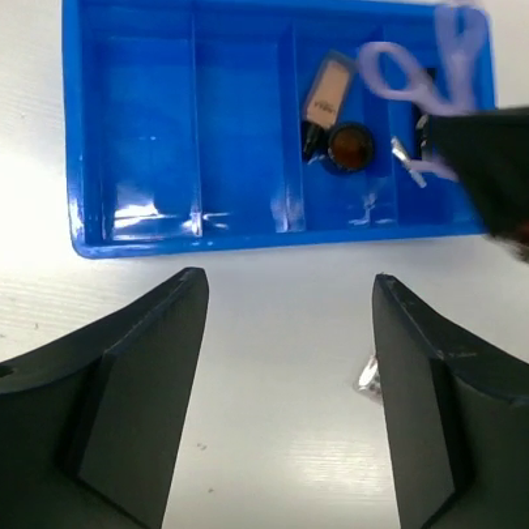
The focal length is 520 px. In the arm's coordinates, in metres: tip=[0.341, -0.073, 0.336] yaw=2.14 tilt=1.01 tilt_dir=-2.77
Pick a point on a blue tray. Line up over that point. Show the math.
Blue tray: at (186, 81)
Where the gripper would land: (195, 274)
Error right in the image ≈ -0.013 m
Error up in the image ≈ 0.171 m
Image right, in the arm's axes = (cos(yaw), sin(yaw)) = (cos(2.14), sin(2.14)) = (-0.539, 0.842)
Image up, in the arm's axes = (-sin(yaw), cos(yaw)) = (-0.842, -0.539)
Move = error right · image right + error up · image up = -0.013 · (-0.539, 0.842) + 0.171 · (-0.842, -0.539) = (-0.137, -0.103) m
New position = tip + move = (0.341, -0.073) + (-0.137, -0.103) = (0.204, -0.176) m
Distance to move = √((-0.137)² + (-0.103)²) = 0.171 m
Lined up before the move (within 0.02 m)? 0.171 ≥ 0.02, so no
